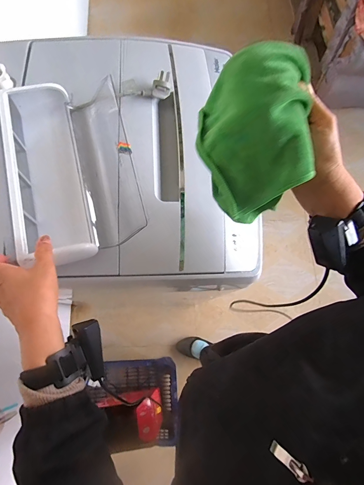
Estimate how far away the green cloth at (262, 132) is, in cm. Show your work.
Opposite edges: (247, 46), (255, 219)
True size ≈ 20.4 cm
Size in the image = √((255 − 247)² + (219 − 46)²) = 173 px
Focal length ≈ 280 px
Depth = focal length × true size / size in the image = 280 × 20.4 / 173 = 33.0 cm
